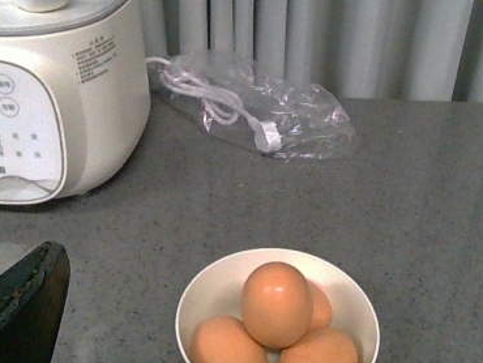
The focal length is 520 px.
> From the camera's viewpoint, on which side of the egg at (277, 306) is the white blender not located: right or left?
Right.
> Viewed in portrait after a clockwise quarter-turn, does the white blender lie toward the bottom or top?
Top.
